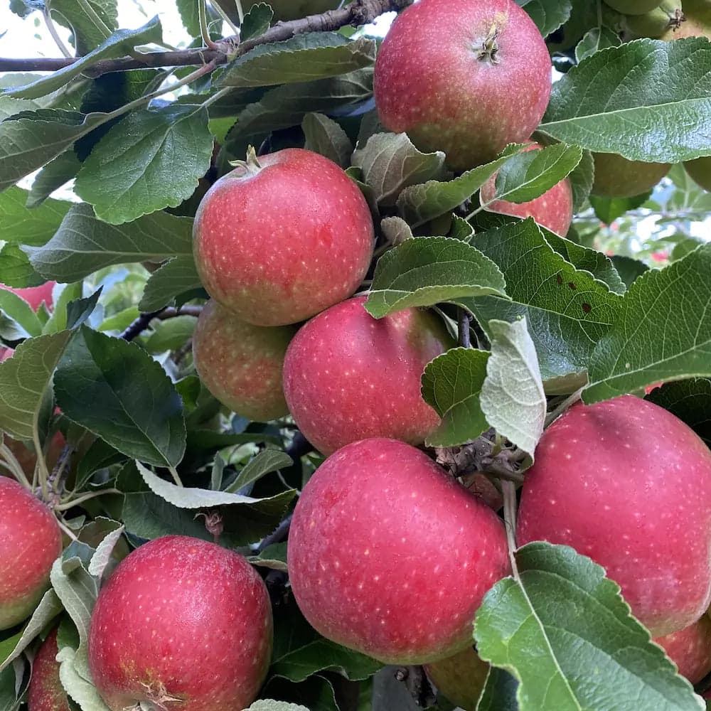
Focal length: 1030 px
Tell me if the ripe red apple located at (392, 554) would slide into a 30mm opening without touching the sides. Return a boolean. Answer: False
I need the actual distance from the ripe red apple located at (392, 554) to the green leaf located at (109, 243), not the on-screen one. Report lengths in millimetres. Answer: ~200mm.
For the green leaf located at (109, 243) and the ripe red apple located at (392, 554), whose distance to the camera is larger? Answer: The green leaf.
